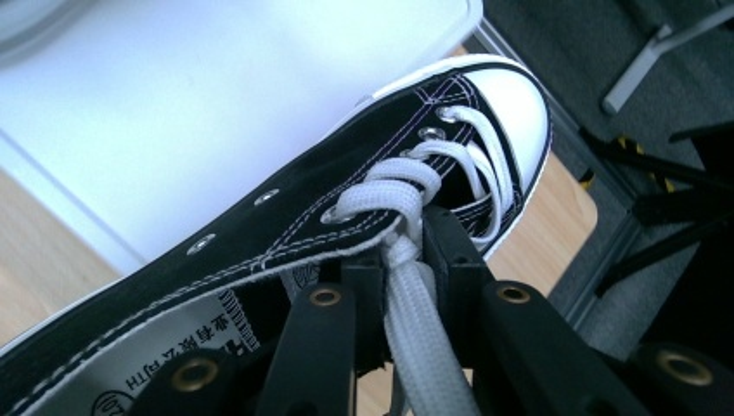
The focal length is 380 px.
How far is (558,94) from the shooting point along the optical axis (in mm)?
1337

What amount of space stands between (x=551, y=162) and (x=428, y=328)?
44.2 centimetres

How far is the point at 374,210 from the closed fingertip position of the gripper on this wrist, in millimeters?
22

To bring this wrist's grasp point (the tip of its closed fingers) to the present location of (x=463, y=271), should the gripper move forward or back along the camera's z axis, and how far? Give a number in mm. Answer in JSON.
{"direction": "back", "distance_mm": 36}

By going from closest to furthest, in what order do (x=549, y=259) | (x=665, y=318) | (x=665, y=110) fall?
(x=549, y=259) → (x=665, y=318) → (x=665, y=110)

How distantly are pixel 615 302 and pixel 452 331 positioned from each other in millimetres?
1458

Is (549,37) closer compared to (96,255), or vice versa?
(96,255)

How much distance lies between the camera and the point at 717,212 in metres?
1.107

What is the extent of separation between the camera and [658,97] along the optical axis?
1.482 m

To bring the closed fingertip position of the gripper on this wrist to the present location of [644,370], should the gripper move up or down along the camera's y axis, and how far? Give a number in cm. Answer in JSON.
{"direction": "down", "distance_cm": 1.7}

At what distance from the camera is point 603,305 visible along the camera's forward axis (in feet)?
4.053

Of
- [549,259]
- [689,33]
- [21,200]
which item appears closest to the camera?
[21,200]

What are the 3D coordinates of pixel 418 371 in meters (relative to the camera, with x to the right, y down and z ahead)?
(0.009, 0.029, 0.067)

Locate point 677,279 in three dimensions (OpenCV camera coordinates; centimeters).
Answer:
(102.8, 23.9, 123.3)

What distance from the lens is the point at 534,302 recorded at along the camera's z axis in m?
0.069

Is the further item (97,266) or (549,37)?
(549,37)

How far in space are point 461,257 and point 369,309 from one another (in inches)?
0.88

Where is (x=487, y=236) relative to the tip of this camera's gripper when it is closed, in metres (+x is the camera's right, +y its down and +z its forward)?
(0.037, 0.004, 0.031)

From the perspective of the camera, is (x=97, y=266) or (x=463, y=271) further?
(x=97, y=266)

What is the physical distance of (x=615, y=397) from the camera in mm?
48

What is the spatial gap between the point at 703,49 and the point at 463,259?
217.8 cm

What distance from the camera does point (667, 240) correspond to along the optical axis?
114.2 cm

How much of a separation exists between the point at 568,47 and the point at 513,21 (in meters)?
0.244

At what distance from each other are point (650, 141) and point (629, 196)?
0.981 ft

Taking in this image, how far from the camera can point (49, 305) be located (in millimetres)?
293

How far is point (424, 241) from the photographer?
0.094 meters

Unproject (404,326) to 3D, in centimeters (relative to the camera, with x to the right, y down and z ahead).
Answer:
(0.8, 2.4, 7.5)
